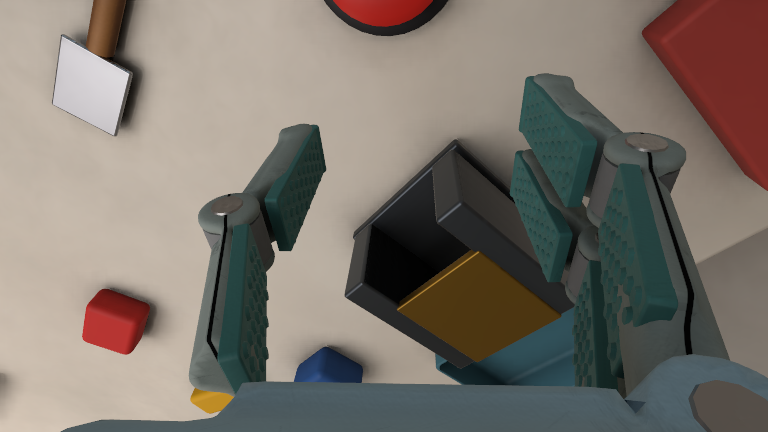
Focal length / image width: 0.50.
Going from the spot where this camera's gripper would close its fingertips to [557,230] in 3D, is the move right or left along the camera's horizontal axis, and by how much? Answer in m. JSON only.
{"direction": "right", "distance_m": 0.034}

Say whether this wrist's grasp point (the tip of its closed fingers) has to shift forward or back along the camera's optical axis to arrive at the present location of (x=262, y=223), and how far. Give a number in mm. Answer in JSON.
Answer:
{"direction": "back", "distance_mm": 27}

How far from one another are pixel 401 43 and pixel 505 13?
0.246 feet

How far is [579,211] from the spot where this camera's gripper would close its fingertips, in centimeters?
5.0

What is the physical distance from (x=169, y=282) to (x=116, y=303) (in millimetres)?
67

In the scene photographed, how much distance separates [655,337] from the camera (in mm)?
51

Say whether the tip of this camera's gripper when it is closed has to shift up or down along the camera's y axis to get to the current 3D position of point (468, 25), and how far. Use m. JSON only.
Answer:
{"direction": "up", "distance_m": 0.119}

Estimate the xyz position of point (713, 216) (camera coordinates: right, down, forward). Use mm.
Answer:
(302, 0, 363)

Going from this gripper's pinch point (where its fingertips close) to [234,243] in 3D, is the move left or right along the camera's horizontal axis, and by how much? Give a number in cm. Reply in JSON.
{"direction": "left", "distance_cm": 4.4}

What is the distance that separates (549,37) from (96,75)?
343mm

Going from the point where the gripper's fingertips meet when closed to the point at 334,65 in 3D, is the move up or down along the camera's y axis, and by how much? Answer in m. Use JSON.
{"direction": "up", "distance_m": 0.099}

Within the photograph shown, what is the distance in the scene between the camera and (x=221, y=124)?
13.37 inches

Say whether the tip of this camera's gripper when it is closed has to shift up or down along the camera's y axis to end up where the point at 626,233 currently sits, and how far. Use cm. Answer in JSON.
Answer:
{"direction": "down", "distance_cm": 2.0}

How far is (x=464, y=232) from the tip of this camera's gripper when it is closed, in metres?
0.156

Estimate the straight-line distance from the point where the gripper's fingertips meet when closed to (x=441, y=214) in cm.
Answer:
14.6

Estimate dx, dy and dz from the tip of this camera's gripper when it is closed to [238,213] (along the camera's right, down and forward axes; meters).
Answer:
(-0.046, 0.016, -0.033)

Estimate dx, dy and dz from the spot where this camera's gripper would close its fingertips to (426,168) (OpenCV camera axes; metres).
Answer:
(0.026, -0.024, 0.213)

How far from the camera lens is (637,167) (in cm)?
7.7

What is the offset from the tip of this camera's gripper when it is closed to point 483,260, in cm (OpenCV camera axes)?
(6.1, 4.9, 15.9)

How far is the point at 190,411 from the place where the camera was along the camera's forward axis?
63.5 cm
